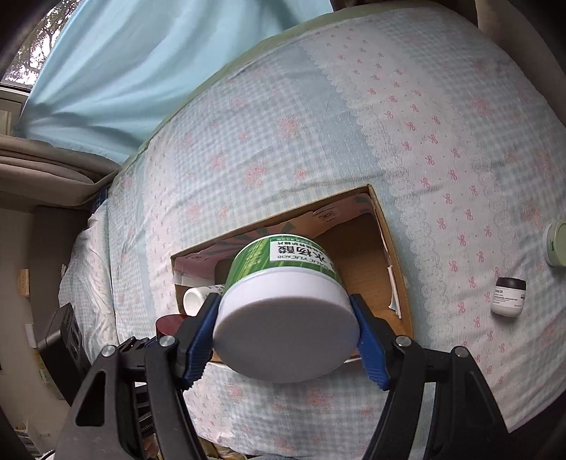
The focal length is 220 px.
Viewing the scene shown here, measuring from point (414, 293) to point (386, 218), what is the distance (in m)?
0.113

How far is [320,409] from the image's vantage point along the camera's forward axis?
0.933 ft

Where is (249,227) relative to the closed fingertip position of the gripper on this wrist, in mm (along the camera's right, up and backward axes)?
(-42, 55, -131)

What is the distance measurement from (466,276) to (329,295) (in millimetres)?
269

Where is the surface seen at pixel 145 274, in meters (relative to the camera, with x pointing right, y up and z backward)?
(-0.401, -0.093, -0.536)

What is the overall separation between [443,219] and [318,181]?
0.194 metres

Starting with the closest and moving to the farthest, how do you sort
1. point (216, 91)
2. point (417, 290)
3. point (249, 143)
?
point (417, 290), point (249, 143), point (216, 91)

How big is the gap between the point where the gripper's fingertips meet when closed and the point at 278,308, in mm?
52

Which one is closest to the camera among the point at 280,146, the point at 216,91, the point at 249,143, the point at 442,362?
the point at 442,362

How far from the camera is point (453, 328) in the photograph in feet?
0.706

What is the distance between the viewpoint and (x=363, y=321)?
0.090m

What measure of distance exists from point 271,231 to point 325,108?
240mm

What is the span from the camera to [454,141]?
0.222 m

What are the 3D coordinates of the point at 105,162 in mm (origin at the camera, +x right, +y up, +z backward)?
(-960, 432, -812)

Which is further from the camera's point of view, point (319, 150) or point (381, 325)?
point (319, 150)

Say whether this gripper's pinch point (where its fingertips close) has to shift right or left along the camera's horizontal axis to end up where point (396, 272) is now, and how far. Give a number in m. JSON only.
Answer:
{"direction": "right", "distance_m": 0.106}

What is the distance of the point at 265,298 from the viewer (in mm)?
78

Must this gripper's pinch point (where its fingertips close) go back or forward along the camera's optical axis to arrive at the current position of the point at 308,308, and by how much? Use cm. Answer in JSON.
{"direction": "back", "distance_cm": 4.9}

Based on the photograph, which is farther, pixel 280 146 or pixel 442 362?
pixel 280 146

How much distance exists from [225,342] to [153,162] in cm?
67.6

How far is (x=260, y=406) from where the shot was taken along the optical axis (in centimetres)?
33.4

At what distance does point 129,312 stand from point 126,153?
875mm

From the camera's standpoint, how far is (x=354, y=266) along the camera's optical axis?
28.9cm

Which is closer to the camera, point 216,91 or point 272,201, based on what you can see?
point 272,201

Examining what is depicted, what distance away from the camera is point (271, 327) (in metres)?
0.083

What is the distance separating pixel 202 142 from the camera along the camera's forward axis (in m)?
0.456

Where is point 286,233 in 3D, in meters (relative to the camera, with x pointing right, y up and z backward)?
(0.004, 0.012, -0.280)
